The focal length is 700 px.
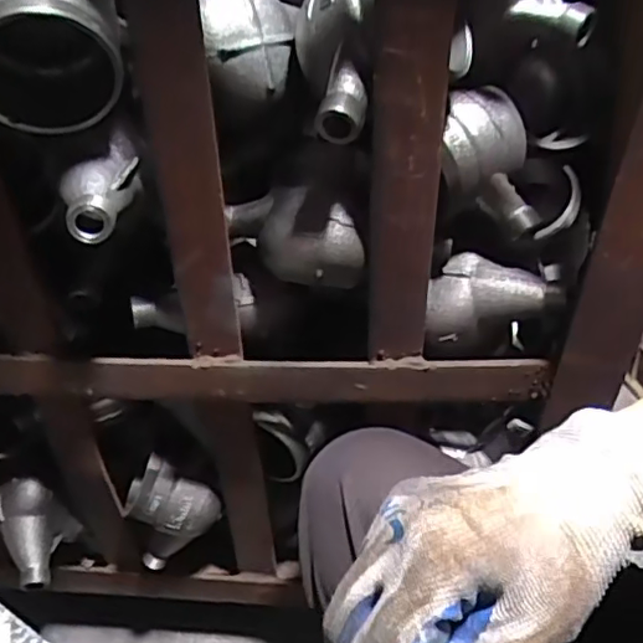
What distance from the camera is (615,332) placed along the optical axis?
1.537ft

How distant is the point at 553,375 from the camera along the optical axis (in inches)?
19.72

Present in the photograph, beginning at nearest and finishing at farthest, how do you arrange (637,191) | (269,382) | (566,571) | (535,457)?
(566,571), (535,457), (637,191), (269,382)

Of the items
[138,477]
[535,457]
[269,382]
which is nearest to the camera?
[535,457]

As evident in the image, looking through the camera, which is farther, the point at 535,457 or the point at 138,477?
the point at 138,477

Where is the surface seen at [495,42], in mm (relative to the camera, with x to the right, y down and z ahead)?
(108, -173, 438)

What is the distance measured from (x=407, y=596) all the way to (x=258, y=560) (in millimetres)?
513

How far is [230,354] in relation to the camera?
50.6cm

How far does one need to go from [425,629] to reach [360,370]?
0.288 metres

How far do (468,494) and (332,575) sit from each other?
25.8 centimetres

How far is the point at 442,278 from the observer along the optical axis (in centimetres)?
48.8

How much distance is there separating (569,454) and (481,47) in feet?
0.919

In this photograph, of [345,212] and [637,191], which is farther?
[345,212]

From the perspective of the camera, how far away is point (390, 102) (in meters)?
0.377

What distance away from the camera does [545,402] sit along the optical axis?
517 millimetres

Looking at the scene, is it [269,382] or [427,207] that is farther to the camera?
[269,382]

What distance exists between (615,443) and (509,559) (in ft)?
0.265

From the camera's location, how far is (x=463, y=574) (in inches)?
8.97

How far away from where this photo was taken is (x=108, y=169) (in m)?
0.407

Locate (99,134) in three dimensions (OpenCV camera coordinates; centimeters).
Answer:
(-12.8, -10.8, 40.5)

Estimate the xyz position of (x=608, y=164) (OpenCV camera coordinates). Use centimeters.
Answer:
(22.7, -12.4, 55.8)

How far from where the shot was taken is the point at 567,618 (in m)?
0.235

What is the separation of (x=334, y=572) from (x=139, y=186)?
286 mm
